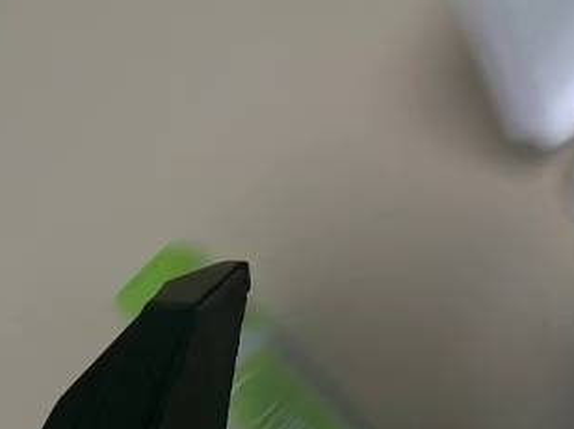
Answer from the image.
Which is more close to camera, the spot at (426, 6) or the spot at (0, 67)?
spot at (426, 6)
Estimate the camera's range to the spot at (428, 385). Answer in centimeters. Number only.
17.9
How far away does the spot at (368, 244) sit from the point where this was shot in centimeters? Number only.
19.7
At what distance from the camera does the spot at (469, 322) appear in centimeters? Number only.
18.1
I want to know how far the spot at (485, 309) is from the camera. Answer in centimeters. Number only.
18.1
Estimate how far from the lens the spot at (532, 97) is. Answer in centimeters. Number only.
16.4
